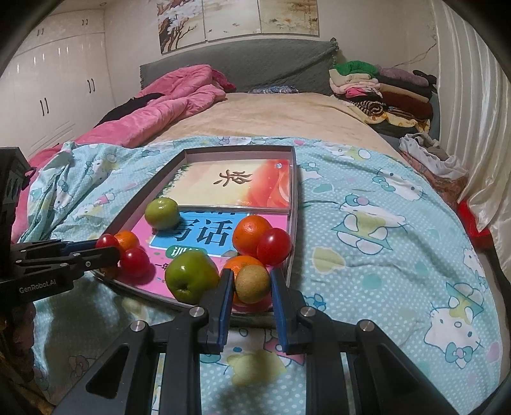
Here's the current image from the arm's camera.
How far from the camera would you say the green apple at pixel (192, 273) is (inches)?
5.1 in

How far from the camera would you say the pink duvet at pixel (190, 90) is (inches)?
47.1 in

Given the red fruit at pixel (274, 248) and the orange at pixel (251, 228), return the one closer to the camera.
The red fruit

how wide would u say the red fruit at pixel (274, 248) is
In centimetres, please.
2.6 cm

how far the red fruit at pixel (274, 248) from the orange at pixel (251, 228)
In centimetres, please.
3.4 cm

